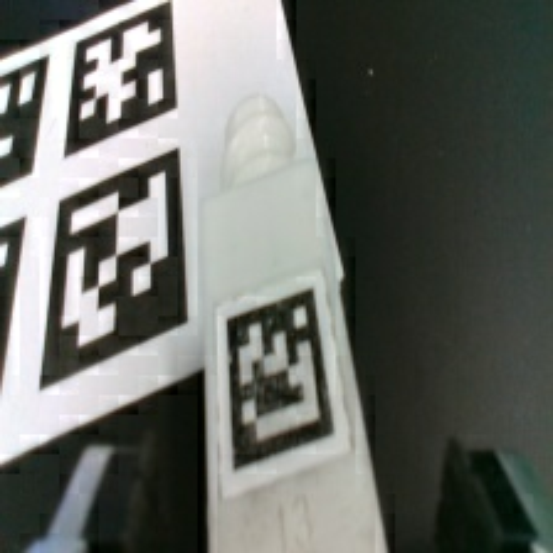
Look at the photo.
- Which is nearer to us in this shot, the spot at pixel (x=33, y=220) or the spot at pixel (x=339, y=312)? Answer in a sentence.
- Between the spot at pixel (x=33, y=220) and the spot at pixel (x=339, y=312), the lens is nearest to the spot at pixel (x=339, y=312).
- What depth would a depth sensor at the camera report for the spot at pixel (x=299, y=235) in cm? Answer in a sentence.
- The spot at pixel (x=299, y=235) has a depth from the camera of 9.2 cm.
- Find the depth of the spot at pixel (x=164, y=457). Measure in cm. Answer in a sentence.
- The spot at pixel (x=164, y=457) appears at a camera distance of 10.9 cm.
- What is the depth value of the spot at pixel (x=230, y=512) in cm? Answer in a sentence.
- From where the picture was taken, the spot at pixel (x=230, y=512) is about 7.1 cm away.
